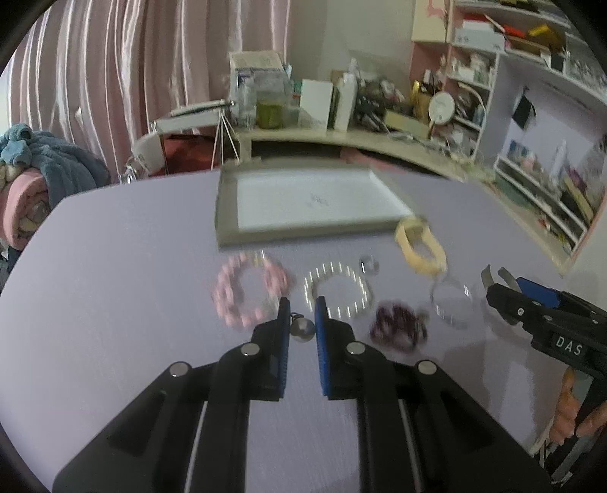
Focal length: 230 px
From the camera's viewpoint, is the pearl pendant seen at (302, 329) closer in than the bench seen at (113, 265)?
yes

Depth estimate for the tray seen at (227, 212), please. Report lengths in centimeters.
~31.5 cm

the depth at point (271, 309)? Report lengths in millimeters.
~209 mm

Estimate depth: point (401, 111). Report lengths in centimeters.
~95.5 cm

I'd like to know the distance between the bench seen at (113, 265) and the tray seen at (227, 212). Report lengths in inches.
~7.0 in

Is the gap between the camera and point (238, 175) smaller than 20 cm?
no

